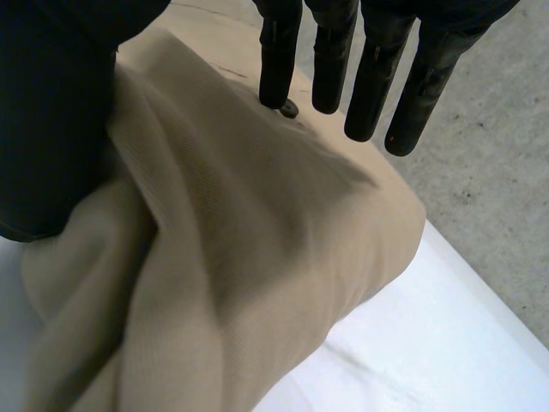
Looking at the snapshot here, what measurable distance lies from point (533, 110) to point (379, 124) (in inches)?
9.26

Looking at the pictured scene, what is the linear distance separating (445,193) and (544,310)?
0.753ft

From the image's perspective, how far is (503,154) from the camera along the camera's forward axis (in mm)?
540

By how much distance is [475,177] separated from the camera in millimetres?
563

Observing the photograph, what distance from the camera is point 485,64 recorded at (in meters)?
0.55

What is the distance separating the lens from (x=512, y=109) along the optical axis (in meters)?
0.53

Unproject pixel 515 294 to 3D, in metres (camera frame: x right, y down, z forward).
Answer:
(0.393, 0.148, 0.540)

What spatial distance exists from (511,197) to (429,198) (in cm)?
12.2

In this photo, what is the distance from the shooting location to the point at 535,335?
20.76 inches

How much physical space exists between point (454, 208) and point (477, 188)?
4.8 cm

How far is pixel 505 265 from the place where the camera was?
0.55 m

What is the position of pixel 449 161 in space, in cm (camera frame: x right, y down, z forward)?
(30.8, -7.2, 58.3)

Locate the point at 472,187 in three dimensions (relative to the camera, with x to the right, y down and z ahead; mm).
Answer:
(338, -26, 566)

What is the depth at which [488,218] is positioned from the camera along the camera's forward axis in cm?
55.6

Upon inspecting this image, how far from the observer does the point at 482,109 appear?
55.3 cm

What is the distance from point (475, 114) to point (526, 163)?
4.30 inches

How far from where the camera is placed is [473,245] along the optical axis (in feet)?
1.87
